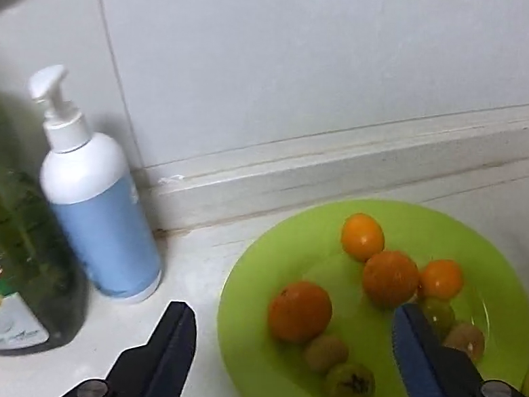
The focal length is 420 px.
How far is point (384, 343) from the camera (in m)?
0.266
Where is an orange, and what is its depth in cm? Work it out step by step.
Position in the image: (300, 311)
Edge pixels: (268, 312), (331, 312)
Size in the image = 331 − 268 = 63 px
Real size ≈ 4.1 cm
Distance = focal length × real size ÷ size in the image = 420 × 4.1 ÷ 63 = 27.3 cm
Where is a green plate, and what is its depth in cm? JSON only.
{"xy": [281, 391], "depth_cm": 23.4}
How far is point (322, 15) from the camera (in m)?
0.296
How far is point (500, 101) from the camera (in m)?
0.391
